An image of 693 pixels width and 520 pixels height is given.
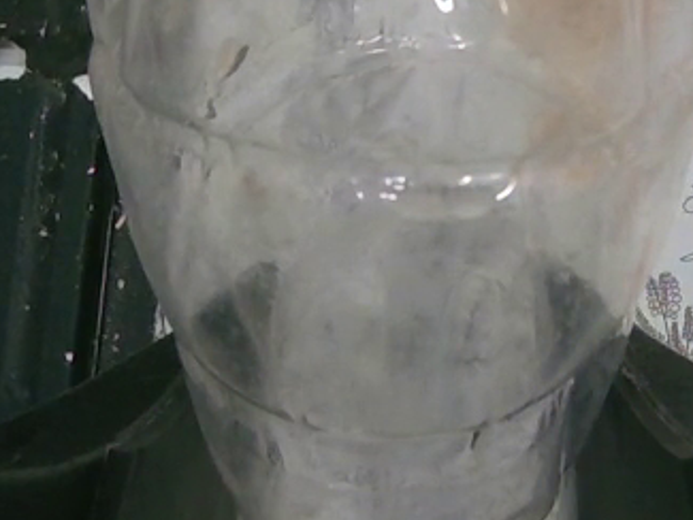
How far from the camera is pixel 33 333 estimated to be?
25.3 centimetres

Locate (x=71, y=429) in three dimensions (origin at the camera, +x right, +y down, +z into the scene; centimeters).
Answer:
(-2.6, 1.6, 8.3)

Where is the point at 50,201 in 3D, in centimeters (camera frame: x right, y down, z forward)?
(-8.6, -1.8, 25.1)

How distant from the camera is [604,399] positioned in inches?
3.72

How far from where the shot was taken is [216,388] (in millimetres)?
96

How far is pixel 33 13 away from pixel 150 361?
7.14 inches

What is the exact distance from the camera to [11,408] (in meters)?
0.254

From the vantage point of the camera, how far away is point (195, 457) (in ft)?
0.295

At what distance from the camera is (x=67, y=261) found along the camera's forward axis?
0.826 feet

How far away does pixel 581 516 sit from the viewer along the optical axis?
10.8cm

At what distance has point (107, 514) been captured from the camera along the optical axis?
0.066 metres

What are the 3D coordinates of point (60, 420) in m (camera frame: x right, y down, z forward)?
(-0.028, 0.015, 0.086)

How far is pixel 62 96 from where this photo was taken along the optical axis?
24.9 cm
